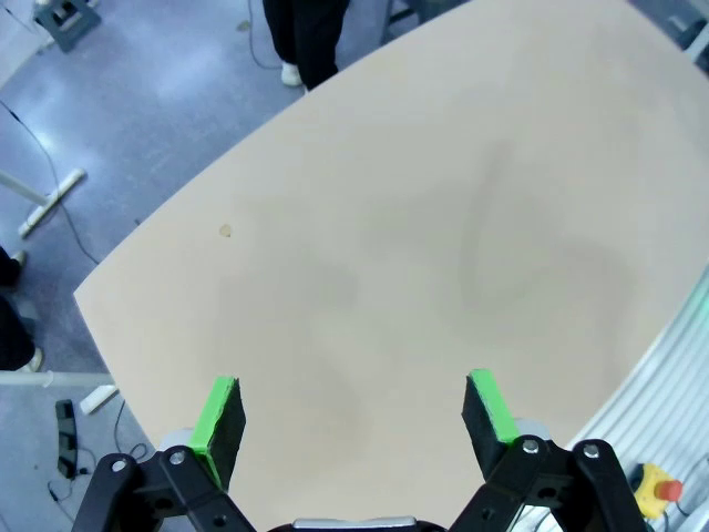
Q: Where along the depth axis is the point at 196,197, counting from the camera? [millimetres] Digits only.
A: 528
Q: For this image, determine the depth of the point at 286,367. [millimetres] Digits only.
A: 468
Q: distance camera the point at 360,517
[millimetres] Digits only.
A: 419
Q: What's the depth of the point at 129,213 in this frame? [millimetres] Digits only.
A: 1536
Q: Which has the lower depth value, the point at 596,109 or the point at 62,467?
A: point at 596,109
